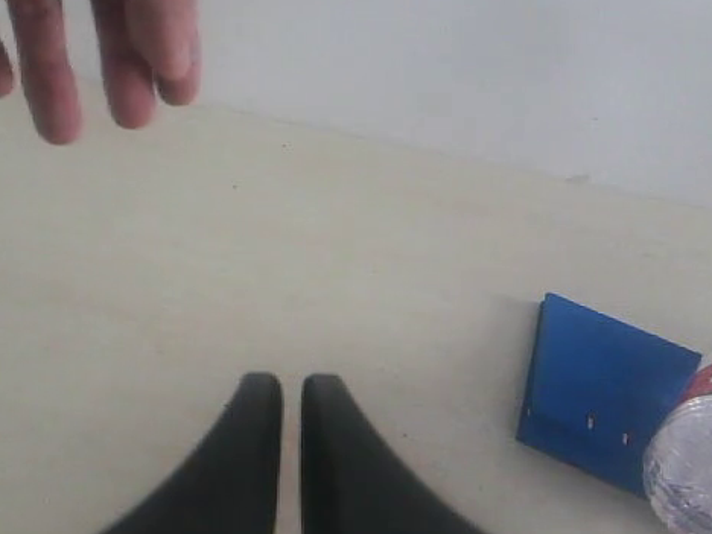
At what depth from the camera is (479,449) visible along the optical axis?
0.40 m

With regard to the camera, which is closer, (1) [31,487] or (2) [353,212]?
(1) [31,487]

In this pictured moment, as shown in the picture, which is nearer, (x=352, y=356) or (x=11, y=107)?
(x=352, y=356)

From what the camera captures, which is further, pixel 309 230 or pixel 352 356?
pixel 309 230

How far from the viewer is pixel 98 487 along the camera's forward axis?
1.014 ft

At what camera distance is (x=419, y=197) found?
608 millimetres

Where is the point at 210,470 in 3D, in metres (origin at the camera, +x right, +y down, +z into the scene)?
(-0.016, 0.022, 0.082)

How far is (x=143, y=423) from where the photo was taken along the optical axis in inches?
13.47

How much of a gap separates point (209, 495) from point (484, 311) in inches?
17.22

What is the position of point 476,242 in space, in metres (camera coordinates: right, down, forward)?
(0.091, -0.019, 0.575)

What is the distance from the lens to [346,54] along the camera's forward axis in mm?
606

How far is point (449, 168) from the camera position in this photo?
670 mm

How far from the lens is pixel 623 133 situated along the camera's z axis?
0.68m

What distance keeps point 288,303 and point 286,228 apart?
0.268 feet

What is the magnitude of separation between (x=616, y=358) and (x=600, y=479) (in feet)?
0.29

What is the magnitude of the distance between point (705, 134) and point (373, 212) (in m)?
0.33

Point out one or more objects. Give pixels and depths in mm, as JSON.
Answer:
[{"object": "binder", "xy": [595, 390], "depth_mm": 436}]

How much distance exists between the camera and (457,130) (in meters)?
0.66
